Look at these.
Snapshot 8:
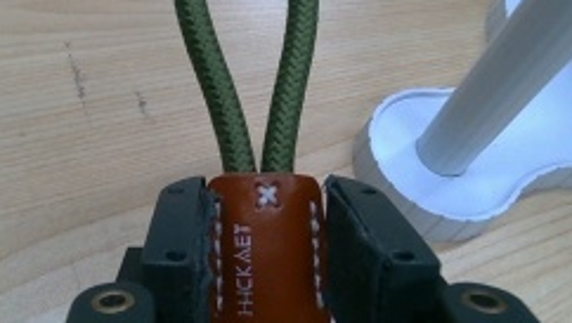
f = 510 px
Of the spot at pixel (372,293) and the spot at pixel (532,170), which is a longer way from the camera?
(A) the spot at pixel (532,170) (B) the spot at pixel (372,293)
A
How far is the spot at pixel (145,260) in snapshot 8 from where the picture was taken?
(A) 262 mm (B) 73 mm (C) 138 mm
B
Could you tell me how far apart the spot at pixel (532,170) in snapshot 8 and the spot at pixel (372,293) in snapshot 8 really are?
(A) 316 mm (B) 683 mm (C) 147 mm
C
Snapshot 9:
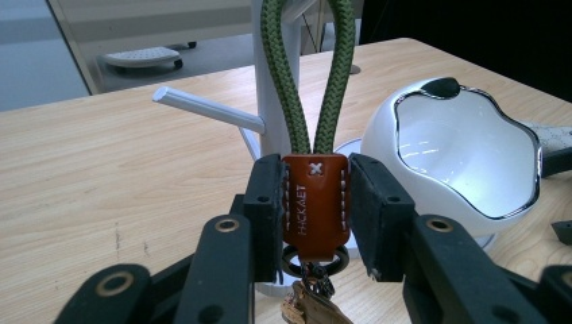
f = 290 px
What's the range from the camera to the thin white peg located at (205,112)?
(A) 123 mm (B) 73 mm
A
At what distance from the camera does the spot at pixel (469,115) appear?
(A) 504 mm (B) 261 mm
B
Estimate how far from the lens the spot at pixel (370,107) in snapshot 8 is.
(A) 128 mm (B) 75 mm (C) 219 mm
C
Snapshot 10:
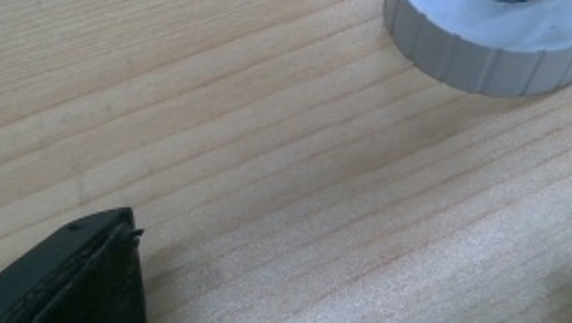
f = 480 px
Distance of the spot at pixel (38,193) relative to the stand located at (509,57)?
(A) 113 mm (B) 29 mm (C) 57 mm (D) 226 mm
A
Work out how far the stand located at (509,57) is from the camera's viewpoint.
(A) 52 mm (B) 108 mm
B
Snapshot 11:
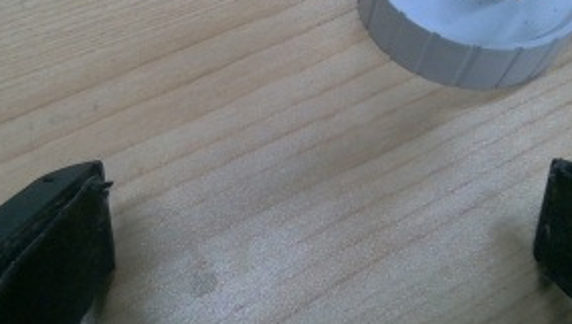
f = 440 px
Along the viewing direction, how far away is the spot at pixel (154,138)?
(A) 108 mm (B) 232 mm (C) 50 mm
A
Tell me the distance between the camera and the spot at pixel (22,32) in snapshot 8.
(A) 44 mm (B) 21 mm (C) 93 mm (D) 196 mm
D
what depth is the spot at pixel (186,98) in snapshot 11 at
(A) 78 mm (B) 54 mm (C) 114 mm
C
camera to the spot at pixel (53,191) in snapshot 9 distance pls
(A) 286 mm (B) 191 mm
A
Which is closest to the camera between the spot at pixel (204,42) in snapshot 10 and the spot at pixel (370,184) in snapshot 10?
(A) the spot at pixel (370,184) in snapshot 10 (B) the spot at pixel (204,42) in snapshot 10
A
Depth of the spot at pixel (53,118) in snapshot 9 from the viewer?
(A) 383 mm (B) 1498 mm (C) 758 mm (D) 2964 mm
A
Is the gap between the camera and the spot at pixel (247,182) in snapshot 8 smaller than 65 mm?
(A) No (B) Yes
A
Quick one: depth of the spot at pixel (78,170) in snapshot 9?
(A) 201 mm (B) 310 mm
B
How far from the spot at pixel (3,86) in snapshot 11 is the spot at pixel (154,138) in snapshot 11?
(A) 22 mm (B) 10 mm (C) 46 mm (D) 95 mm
C
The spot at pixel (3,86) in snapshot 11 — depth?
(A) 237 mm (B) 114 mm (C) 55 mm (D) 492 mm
B
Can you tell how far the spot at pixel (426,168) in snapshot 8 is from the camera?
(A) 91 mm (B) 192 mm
B
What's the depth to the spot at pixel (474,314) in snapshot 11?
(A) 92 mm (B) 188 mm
A
